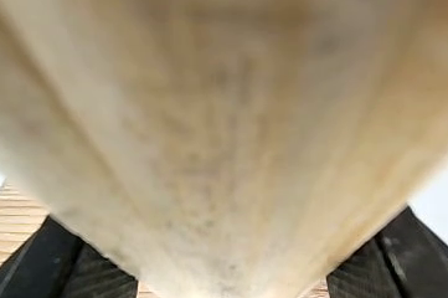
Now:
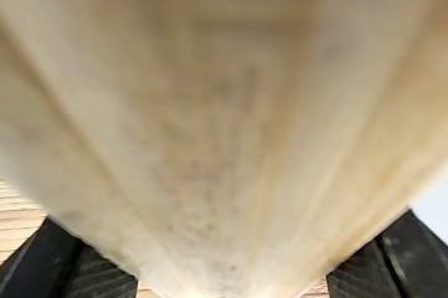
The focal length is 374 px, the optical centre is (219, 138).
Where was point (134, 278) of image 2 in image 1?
on the gripper
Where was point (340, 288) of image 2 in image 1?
on the gripper
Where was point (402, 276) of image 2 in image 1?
on the gripper
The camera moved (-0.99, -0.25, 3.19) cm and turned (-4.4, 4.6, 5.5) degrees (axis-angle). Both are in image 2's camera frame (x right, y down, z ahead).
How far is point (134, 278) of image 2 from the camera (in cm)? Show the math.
Same point in image 1: it moves with the camera, so can't triangulate
Depth by eye ≈ 8.2 cm
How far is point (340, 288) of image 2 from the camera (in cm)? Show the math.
Same point in image 1: it moves with the camera, so can't triangulate
Depth by eye ≈ 7.7 cm
